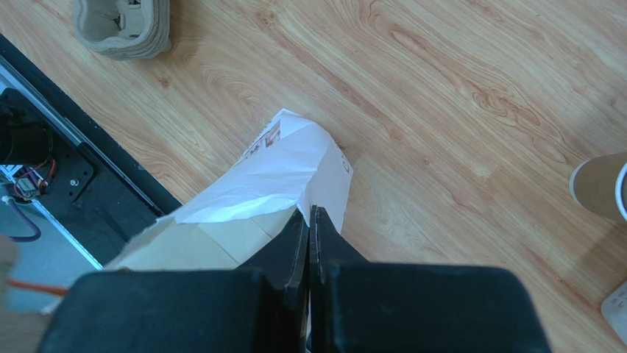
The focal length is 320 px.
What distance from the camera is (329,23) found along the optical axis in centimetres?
40.7

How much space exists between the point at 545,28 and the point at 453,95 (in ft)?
0.410

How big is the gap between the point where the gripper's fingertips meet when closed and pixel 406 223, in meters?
0.282

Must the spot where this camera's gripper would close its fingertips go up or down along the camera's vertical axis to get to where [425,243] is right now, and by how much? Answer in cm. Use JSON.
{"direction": "down", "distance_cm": 6.9}

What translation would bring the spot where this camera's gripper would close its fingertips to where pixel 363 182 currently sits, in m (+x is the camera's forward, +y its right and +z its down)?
(0.257, 0.070, -0.007)

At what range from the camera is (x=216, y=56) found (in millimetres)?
435

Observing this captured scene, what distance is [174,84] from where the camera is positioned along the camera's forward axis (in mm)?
447

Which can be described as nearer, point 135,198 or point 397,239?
point 397,239

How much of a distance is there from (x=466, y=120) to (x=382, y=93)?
0.107 m

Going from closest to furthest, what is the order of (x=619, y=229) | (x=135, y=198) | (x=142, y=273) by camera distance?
1. (x=142, y=273)
2. (x=619, y=229)
3. (x=135, y=198)

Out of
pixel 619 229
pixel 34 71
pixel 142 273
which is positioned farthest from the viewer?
pixel 34 71

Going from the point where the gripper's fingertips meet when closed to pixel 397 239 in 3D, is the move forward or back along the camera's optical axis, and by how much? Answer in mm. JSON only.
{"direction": "forward", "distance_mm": 253}

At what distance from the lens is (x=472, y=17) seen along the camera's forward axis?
37.8 cm

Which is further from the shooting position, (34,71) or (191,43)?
(34,71)

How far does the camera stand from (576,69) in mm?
361

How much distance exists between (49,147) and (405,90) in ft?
1.687

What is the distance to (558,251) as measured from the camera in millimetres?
370

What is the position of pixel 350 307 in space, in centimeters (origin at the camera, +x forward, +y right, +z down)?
(3.2, 0.4, 1.3)

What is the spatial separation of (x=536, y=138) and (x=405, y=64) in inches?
6.98

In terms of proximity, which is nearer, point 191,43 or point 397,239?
point 397,239

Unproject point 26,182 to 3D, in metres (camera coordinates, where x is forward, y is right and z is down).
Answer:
(0.485, -0.437, 0.012)

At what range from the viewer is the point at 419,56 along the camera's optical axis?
0.390 meters

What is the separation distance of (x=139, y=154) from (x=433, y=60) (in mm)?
423

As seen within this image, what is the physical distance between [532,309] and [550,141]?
0.428 metres

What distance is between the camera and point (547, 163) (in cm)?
37.0

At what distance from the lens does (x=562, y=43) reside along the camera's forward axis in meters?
0.362

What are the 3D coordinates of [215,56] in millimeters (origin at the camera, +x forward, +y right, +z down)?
(435, -130, -162)
